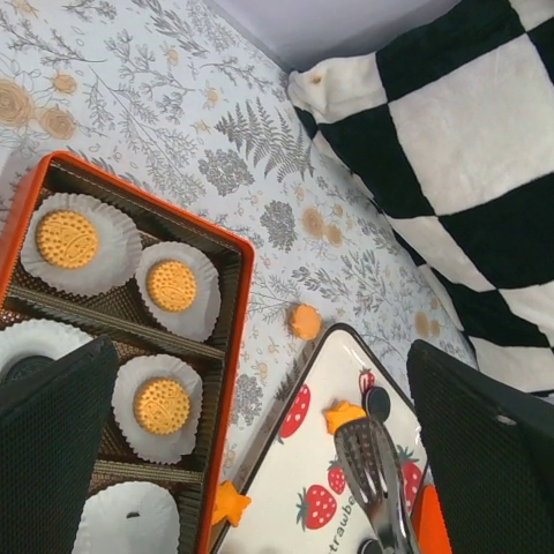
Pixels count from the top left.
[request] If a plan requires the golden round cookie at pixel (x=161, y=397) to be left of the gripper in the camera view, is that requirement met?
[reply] Yes.
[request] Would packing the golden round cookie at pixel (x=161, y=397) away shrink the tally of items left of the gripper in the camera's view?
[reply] Yes.
